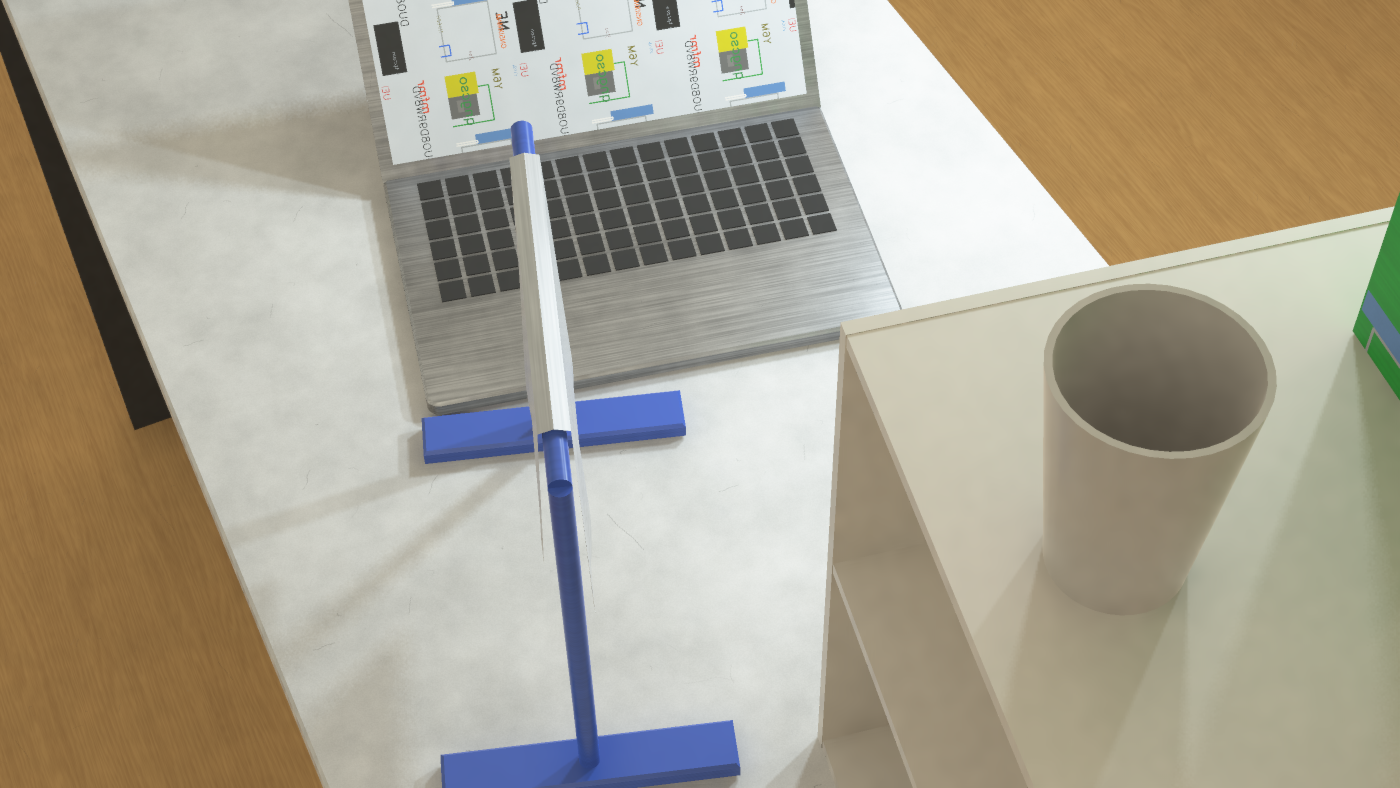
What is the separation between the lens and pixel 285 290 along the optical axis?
4.489ft

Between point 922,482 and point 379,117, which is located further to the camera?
point 379,117

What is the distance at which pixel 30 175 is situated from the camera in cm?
244.8

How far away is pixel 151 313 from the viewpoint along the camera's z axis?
4.452ft

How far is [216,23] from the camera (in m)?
1.541

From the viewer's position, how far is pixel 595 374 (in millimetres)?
1303

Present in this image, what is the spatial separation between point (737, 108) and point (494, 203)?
0.605 ft

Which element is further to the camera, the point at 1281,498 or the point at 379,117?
the point at 379,117

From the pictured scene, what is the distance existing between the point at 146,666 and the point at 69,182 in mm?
467

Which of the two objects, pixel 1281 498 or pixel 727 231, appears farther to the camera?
pixel 727 231

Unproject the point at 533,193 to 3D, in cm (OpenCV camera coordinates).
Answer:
(-8.4, -10.1, 105.2)

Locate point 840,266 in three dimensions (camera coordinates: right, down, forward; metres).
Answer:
(0.091, -0.083, 1.358)

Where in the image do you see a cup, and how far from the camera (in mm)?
[1150,399], 782 mm

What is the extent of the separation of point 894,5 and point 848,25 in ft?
3.679

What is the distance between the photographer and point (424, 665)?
3.876 ft

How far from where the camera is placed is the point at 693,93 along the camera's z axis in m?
1.438

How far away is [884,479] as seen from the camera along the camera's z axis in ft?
3.177

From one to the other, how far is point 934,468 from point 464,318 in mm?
560
